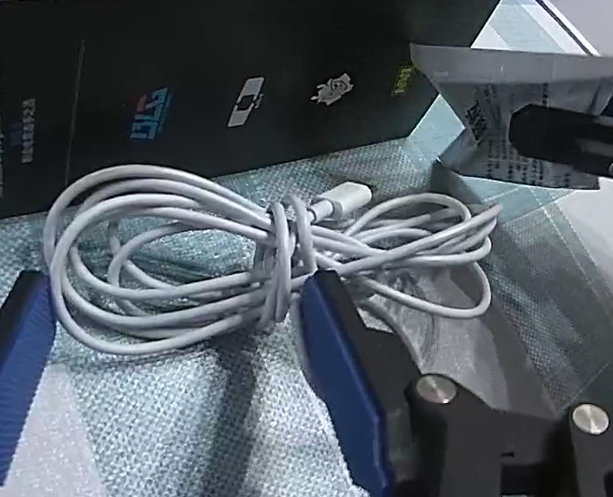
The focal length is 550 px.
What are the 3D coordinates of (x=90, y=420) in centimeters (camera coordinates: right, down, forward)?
(-4.9, 4.3, 12.0)

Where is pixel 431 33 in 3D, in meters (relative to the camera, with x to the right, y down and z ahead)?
(0.042, -0.065, 0.162)

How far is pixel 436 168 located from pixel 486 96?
56 mm

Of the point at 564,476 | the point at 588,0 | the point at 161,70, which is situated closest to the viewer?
the point at 564,476

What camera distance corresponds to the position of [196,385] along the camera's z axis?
13.6 centimetres

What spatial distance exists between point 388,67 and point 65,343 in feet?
0.408

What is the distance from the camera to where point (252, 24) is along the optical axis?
0.387 ft

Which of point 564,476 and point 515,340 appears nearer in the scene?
point 564,476

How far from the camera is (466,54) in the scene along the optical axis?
0.160m

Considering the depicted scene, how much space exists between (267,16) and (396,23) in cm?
4.7

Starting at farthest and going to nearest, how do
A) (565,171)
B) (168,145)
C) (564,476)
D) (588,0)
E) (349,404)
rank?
(588,0)
(565,171)
(168,145)
(349,404)
(564,476)

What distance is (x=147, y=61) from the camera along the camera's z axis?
112mm

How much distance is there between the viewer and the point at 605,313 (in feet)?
0.722

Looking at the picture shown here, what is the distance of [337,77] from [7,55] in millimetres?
95

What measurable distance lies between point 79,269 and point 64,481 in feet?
0.173

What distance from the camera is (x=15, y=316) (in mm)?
93

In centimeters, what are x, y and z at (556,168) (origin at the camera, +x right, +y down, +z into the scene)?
(9.2, -2.4, 18.4)

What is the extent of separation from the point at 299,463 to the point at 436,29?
0.434ft

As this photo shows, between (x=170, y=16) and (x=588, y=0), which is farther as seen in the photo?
(x=588, y=0)

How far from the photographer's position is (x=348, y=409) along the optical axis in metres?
0.094

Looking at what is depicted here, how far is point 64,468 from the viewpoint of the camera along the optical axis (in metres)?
0.112

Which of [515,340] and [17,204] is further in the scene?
[515,340]

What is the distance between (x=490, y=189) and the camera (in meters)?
0.229
